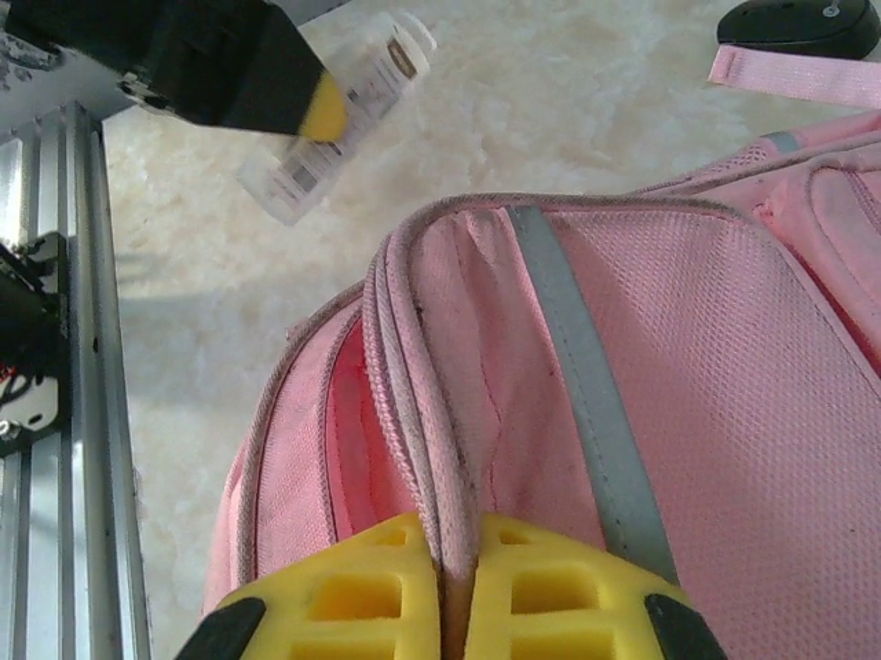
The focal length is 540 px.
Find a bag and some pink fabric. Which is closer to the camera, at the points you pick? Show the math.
Bag: at (635, 374), depth ≈ 14.4 cm
Pink fabric: at (796, 76), depth ≈ 35.6 cm
Depths: 14.4 < 35.6
Closer to the camera: bag
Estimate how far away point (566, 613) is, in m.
0.061
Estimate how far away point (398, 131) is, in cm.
43.6
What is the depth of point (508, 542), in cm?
7.9
